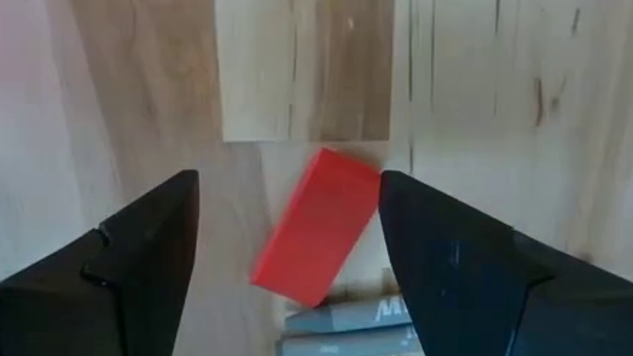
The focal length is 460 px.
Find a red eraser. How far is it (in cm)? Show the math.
Position in the image: (333, 202)
Opposite edges: (285, 210), (352, 245)
Span in pixels = sqrt((352 - 285)^2 + (245 - 210)^2) = 76 px
Real span ≈ 2.1 cm
Depth = focal length * real span / span in pixels = 460 * 2.1 / 76 = 12.7 cm
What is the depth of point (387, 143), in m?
0.12
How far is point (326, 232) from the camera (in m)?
0.13
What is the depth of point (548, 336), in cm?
5.6
